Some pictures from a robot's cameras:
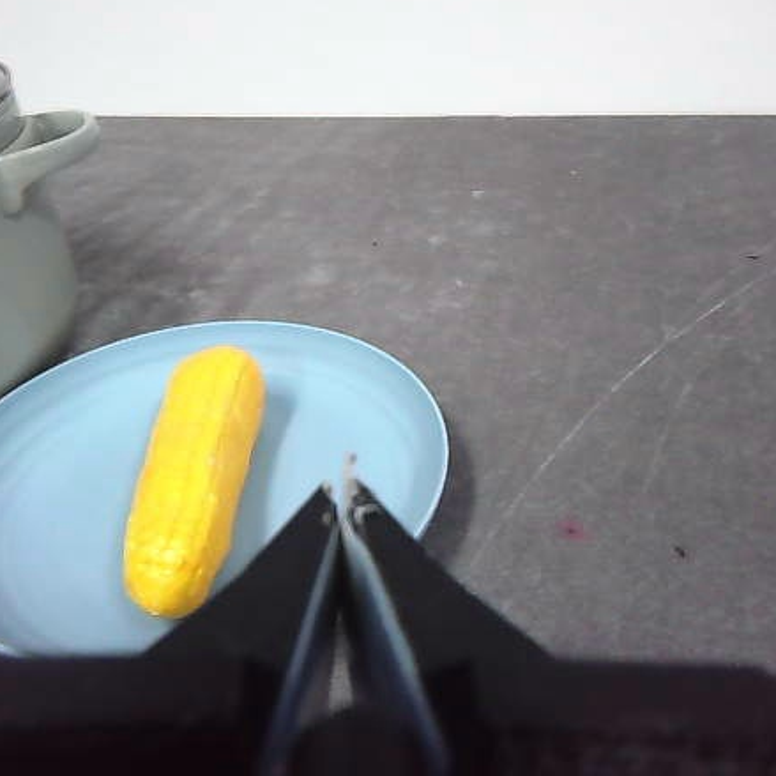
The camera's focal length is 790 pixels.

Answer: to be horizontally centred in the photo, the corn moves right.
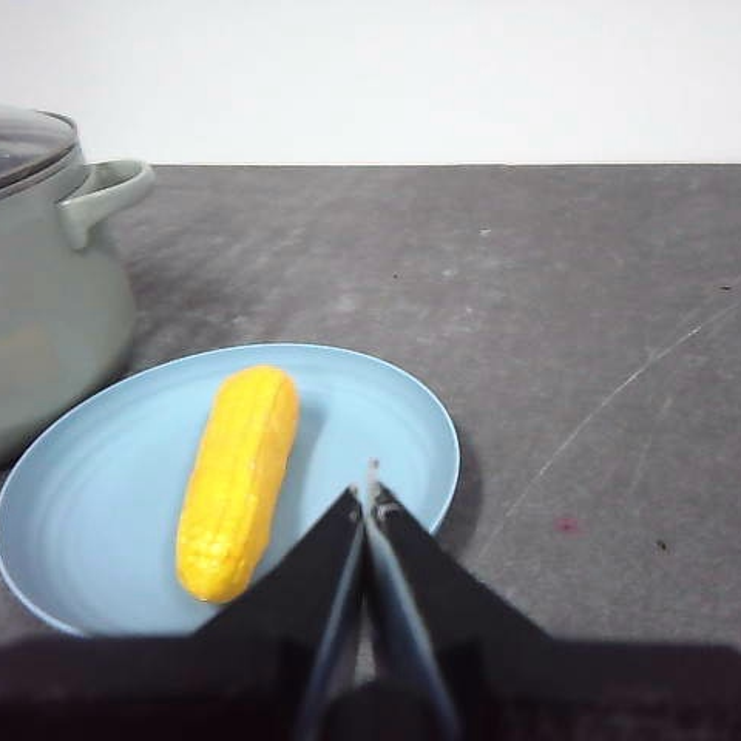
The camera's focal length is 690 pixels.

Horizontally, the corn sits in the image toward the left.
